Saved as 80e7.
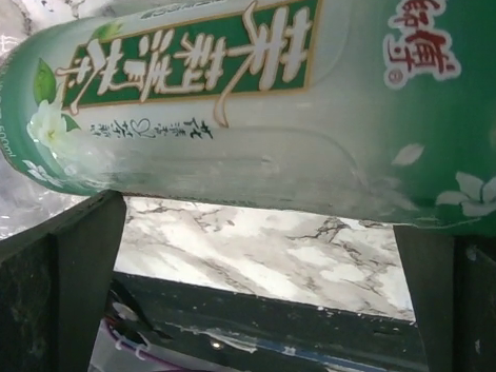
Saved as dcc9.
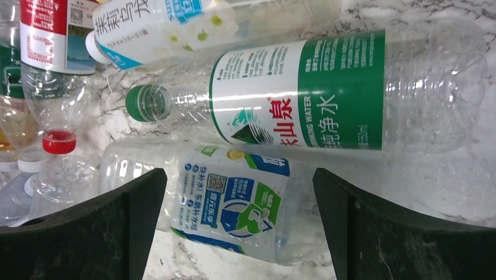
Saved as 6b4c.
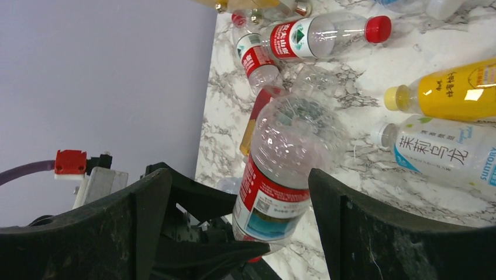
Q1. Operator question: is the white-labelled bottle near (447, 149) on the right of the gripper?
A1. Yes.

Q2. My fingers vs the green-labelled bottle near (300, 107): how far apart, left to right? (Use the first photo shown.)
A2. 1.1 centimeters to the right.

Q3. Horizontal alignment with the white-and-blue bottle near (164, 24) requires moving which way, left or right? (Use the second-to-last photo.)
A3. Left.

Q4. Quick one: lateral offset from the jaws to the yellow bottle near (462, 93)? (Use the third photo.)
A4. 20.6 centimeters to the right.

